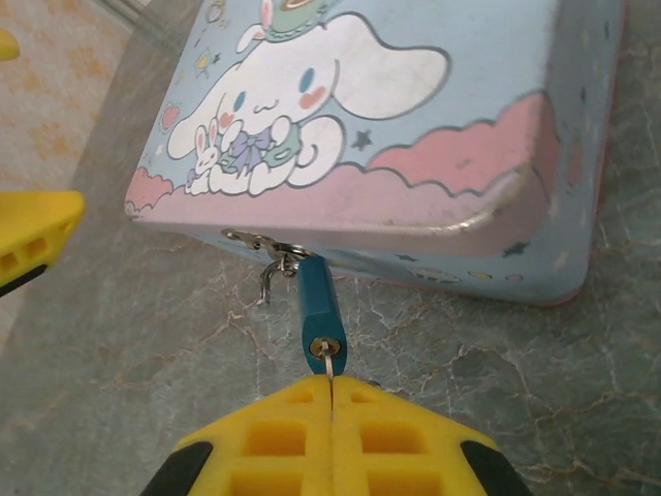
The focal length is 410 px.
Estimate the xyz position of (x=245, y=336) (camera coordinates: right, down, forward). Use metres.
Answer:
(-0.047, 0.049, 0.214)

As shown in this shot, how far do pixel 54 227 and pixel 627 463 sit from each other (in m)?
0.239

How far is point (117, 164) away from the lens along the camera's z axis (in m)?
0.450

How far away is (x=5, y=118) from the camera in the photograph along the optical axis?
1.816 ft

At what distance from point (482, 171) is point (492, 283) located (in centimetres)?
5.3

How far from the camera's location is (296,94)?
0.120m

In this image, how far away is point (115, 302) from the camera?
33.2cm

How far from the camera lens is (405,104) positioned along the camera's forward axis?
9.1 centimetres

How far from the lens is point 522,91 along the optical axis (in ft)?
0.240

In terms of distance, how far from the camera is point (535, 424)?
11.8cm

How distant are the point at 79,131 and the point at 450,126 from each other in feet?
2.296

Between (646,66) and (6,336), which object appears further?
(6,336)

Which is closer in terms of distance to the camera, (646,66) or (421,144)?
(421,144)

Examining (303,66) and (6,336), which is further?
(6,336)

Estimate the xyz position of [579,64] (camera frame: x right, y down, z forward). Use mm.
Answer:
(56, -41, 92)

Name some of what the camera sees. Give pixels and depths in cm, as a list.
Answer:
- padlock (316, 305): 10.9 cm
- cartoon-printed tin (413, 124): 8.7 cm
- grey tabletop (124, 393): 27.3 cm
- key (328, 374): 9.5 cm

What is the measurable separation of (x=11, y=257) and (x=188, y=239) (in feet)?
0.369

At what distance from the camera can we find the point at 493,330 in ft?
0.443
